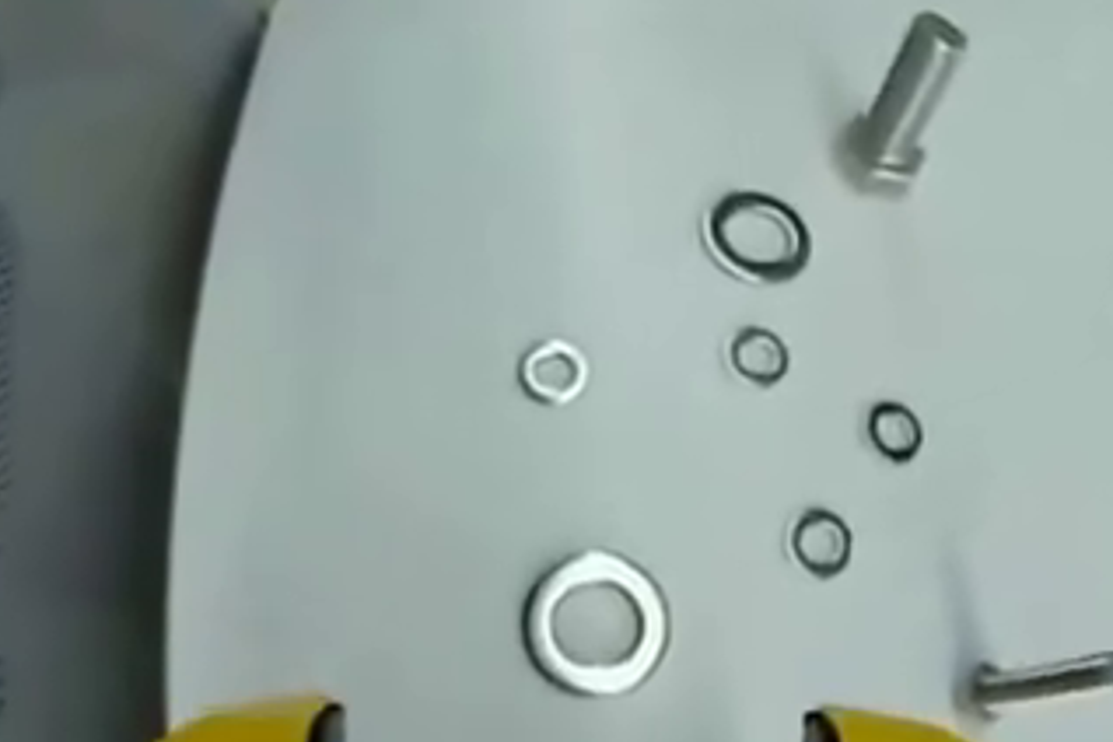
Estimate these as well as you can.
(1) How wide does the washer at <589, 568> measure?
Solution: Approx. 35 mm
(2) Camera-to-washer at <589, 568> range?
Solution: Approx. 182 mm
